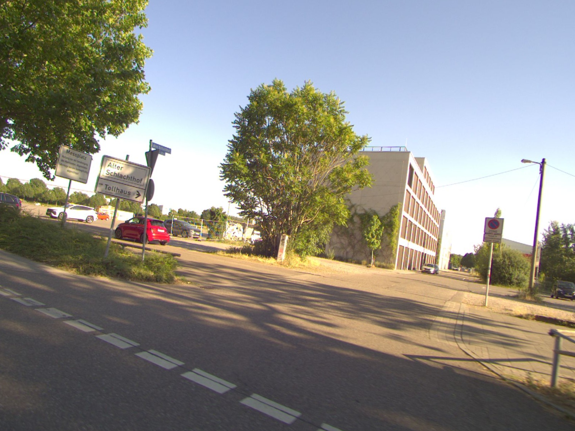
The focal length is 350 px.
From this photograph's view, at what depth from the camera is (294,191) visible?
64.8 feet

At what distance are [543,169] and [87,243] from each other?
83.4 ft

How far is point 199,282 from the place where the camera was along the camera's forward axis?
10.4 meters

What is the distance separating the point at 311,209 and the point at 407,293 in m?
7.21

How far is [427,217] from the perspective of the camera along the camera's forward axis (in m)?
69.7

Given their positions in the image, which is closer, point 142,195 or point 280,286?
point 142,195

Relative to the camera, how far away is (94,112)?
10.8 m

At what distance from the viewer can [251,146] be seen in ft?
66.6

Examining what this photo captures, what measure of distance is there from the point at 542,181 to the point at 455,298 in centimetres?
1235

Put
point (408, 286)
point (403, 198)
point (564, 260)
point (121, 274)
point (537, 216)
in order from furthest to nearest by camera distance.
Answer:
point (564, 260) > point (403, 198) > point (537, 216) > point (408, 286) > point (121, 274)

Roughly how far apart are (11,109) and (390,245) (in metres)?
40.6

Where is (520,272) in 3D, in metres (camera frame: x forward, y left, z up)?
(44.27, -27.92, -6.66)

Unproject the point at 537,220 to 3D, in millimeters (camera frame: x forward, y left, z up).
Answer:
(22727, -15276, -299)

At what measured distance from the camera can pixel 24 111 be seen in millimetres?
12445

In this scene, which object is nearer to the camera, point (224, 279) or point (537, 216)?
point (224, 279)

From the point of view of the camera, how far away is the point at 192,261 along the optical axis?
1569 centimetres

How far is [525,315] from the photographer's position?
472 inches

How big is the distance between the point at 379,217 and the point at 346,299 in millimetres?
36700

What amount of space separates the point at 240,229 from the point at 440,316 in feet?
98.8

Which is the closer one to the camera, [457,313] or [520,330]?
[520,330]

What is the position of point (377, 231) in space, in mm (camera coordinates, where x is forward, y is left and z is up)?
(40539, -10082, -1770)

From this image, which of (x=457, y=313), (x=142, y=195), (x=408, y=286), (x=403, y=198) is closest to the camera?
(x=142, y=195)

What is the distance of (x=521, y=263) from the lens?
145 ft
